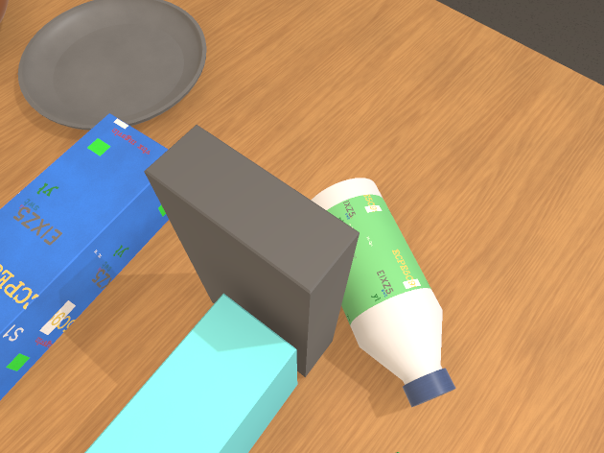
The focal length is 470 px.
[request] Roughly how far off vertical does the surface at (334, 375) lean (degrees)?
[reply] 90°
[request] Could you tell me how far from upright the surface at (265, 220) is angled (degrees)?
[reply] 90°
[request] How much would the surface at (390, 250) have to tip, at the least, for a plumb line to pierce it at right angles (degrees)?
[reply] 17°
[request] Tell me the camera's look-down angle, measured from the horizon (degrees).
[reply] 62°
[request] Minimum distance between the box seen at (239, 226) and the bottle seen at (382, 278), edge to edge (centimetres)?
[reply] 1 centimeter
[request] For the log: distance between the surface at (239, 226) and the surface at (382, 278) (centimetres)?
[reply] 14 centimeters
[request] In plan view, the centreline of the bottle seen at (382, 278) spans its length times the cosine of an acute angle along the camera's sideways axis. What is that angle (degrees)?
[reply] 69°
